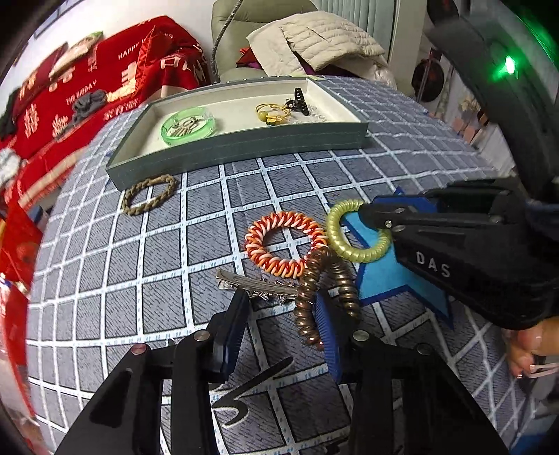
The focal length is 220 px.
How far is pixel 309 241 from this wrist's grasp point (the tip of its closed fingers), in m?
0.046

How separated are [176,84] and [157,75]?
0.104 m

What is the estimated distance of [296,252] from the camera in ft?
0.491

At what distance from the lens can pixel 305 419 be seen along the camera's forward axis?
8.9 centimetres

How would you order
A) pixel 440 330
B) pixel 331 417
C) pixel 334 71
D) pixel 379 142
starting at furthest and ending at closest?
pixel 334 71 → pixel 379 142 → pixel 440 330 → pixel 331 417

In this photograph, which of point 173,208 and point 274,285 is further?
point 173,208

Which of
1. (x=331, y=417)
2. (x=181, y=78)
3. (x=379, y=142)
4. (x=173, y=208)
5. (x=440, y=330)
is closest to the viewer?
(x=331, y=417)

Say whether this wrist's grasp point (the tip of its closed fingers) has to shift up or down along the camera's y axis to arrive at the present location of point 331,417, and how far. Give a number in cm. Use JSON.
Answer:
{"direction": "down", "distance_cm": 6.5}

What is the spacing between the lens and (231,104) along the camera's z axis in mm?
303

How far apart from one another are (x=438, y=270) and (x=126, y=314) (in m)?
0.187

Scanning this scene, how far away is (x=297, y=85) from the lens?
320mm

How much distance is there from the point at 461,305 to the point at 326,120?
0.275 m

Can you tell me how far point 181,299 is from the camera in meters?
0.129

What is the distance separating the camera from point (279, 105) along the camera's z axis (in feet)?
0.874

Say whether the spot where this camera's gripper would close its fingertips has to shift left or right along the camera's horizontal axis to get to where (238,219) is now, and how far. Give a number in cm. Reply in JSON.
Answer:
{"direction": "left", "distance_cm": 3.4}

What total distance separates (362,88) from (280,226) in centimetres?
46.9

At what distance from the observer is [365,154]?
0.221 meters

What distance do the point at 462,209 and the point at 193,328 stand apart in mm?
198

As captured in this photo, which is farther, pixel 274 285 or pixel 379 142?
pixel 379 142

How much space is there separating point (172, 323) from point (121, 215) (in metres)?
0.128

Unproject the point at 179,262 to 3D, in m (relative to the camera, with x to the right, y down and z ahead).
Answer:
(-0.075, 0.017, 0.144)

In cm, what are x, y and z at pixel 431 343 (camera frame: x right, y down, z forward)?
(10.2, 7.1, 10.9)

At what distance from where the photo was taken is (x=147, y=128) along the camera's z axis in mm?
261

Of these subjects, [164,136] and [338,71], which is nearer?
[164,136]

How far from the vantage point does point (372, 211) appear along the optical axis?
14.4 cm

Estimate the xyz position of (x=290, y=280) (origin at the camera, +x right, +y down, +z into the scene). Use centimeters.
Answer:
(0.5, 2.6, 13.4)

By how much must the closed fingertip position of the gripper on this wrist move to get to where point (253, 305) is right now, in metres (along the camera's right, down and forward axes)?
(-0.017, 0.006, -0.003)
